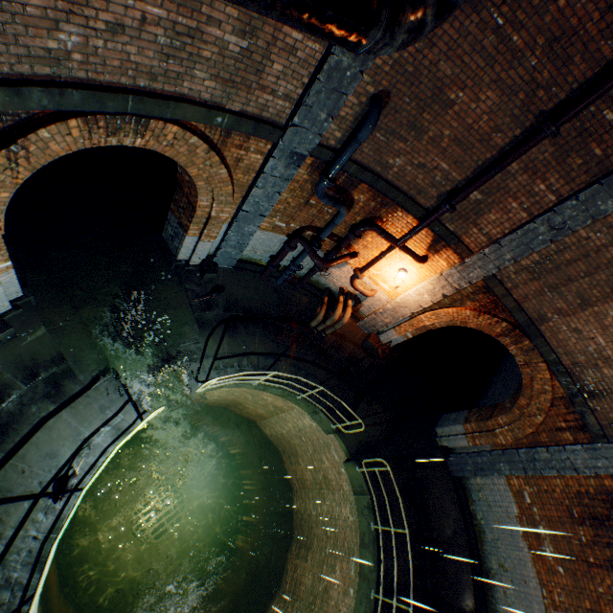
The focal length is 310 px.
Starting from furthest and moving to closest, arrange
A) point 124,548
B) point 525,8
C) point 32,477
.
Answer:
1. point 124,548
2. point 32,477
3. point 525,8

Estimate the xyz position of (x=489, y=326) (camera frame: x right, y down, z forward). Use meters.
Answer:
(5.06, 0.54, 8.46)

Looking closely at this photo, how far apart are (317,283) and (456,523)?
28.7 ft

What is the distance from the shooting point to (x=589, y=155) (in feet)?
18.5

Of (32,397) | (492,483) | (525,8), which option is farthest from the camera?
(492,483)

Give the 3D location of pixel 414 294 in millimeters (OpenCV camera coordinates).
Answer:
(3181, -353, 9047)

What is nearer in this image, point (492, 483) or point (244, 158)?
point (244, 158)

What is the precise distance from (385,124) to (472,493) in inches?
429

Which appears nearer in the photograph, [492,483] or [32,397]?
[32,397]

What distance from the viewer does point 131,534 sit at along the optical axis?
45.8 feet

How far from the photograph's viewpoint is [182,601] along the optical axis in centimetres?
1349

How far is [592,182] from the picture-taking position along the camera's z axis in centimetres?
587

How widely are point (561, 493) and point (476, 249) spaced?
264 inches

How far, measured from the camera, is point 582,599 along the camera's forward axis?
7137mm

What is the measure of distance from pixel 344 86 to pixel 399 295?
6.08m

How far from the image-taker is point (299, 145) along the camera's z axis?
566cm

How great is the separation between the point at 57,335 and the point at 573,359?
11959 mm

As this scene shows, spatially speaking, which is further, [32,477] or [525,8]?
[32,477]

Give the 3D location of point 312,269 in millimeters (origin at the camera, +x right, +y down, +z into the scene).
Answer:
(187, -1110, 9227)

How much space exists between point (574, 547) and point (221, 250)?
11.5 metres

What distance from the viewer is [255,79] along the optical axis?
4.57 m

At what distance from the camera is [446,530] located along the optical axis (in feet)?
31.3

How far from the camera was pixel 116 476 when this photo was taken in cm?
1452
